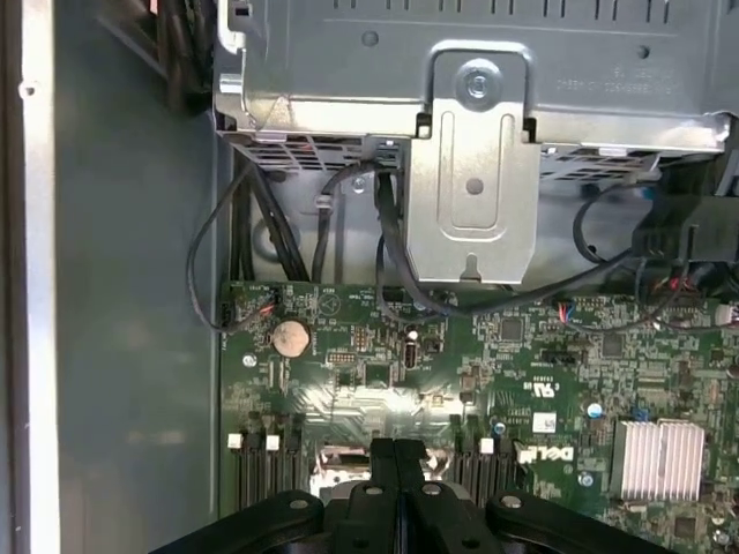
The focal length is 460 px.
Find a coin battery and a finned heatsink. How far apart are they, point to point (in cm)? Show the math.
Coin battery: pixel (291, 335), depth ≈ 25.2 cm
Finned heatsink: pixel (661, 458), depth ≈ 25.5 cm
Gap across the image ≈ 21.9 cm
Depth gap = 25.5 − 25.2 = 0.3 cm
Total distance = √(gap across the image² + depth gap²) = √(21.9² + 0.3²) = 21.9 cm
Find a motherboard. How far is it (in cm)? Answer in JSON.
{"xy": [381, 372], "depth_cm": 26.0}
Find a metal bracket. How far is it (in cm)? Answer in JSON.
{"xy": [473, 191], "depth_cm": 17.0}
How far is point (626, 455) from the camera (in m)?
0.253
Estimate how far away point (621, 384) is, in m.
0.261
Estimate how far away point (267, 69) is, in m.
0.167
